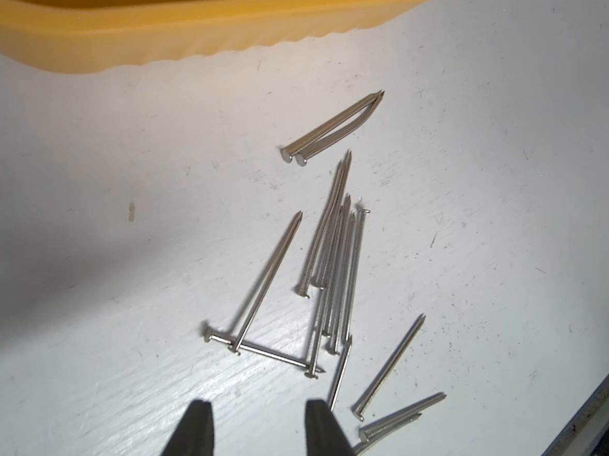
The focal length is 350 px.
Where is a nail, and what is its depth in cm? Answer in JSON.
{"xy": [419, 322], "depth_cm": 22.6}
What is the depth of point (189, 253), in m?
0.161
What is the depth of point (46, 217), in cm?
13.6
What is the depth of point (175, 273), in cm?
15.8
